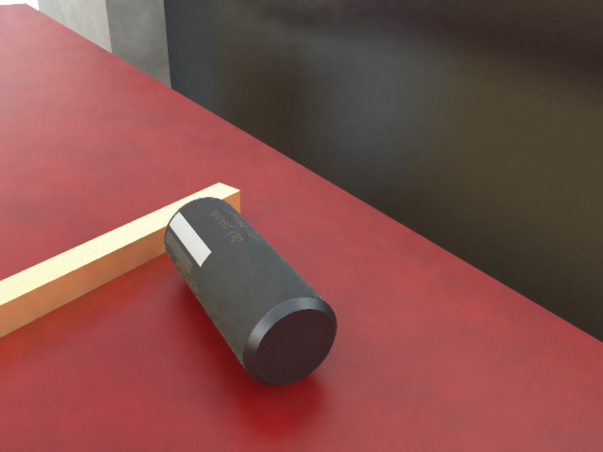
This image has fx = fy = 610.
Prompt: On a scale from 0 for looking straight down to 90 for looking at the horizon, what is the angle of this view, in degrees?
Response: 61

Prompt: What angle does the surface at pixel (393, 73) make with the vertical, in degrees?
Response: 0

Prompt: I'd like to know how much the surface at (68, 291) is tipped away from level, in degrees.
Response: 90

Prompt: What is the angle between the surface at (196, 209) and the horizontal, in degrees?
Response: 16

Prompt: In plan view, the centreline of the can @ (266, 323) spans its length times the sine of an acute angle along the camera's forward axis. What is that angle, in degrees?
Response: 61

